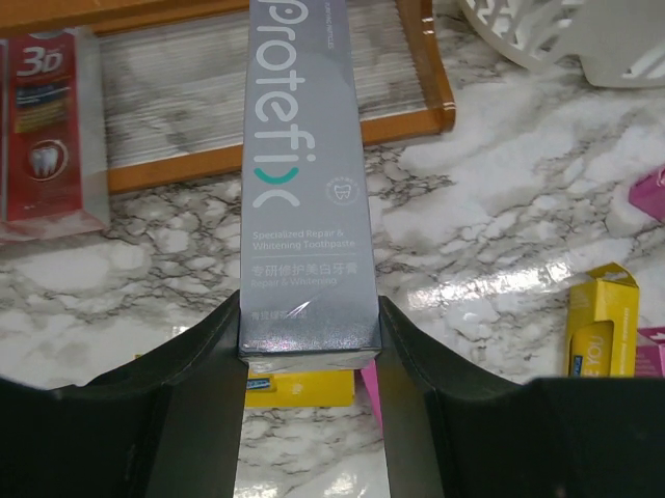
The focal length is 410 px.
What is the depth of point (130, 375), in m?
0.079
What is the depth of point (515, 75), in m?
0.398
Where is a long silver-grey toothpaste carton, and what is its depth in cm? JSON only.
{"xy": [308, 282], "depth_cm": 12.3}
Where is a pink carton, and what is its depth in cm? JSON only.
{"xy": [647, 192], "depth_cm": 34.5}
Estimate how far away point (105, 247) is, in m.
0.361
